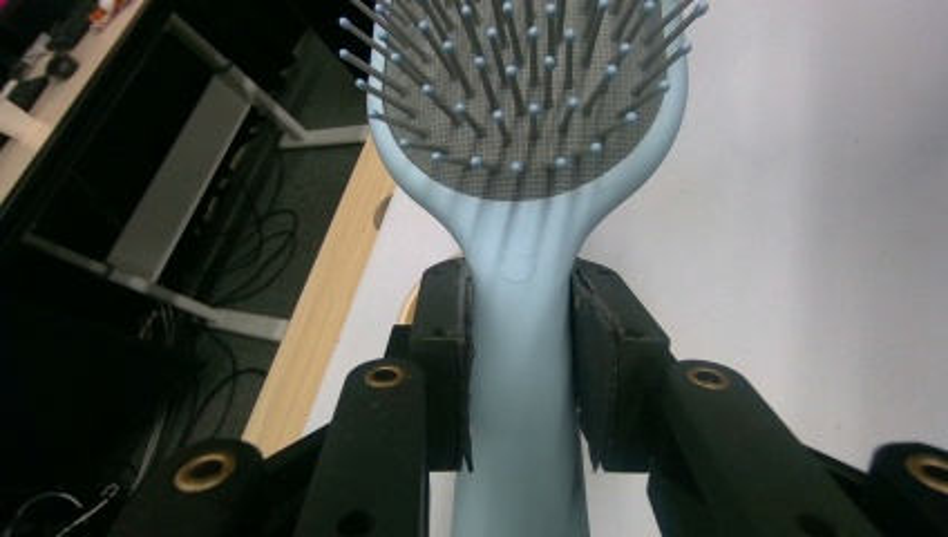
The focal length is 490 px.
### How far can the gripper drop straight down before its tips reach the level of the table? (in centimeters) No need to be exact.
23

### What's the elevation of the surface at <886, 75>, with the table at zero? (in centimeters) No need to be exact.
0

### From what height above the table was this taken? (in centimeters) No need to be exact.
33

